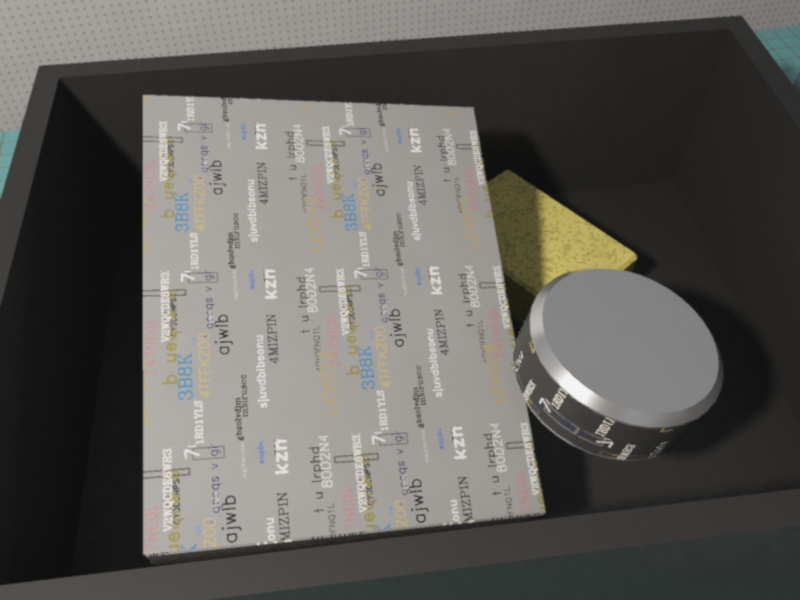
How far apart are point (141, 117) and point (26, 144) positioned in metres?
0.076

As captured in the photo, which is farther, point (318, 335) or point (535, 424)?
point (535, 424)

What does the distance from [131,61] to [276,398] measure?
0.222 meters

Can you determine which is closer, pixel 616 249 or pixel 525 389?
pixel 525 389

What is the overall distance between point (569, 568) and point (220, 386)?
15.2cm

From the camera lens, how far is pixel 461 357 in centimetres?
34.6

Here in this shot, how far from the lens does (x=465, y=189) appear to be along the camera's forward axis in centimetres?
38.0

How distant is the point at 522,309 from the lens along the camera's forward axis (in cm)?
44.0

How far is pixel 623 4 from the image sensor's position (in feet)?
2.926

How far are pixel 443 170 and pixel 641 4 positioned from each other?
2.104ft

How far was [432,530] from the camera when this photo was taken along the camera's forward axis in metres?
0.339

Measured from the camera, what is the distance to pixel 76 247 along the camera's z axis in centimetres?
41.6

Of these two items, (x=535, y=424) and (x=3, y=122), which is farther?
(x=3, y=122)

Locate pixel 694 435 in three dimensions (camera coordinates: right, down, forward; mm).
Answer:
(156, 72, 410)

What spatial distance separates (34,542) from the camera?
1.073 ft

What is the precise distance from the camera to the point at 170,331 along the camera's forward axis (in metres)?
0.320

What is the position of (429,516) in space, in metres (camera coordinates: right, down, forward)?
(0.012, 0.089, 0.317)
